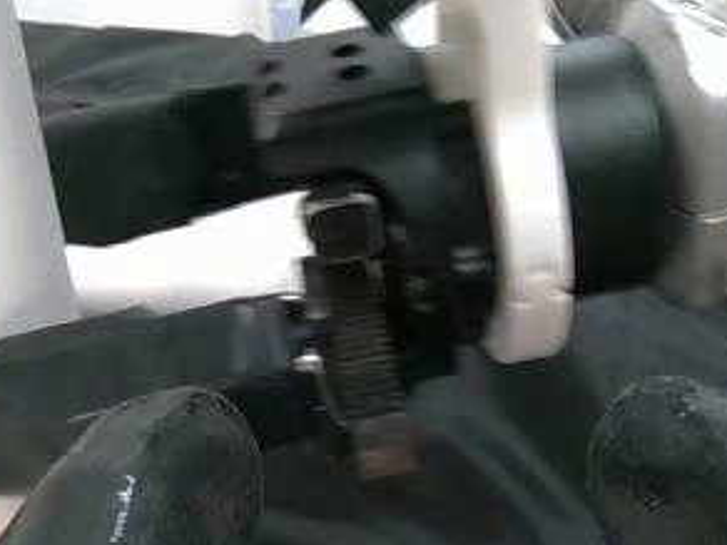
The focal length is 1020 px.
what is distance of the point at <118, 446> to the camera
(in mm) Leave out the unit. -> 77
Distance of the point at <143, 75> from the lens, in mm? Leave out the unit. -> 530
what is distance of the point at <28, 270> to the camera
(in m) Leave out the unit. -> 0.171
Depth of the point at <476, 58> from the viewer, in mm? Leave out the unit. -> 155
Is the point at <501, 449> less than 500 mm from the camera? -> Yes.
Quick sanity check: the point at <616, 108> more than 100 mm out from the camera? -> Yes.
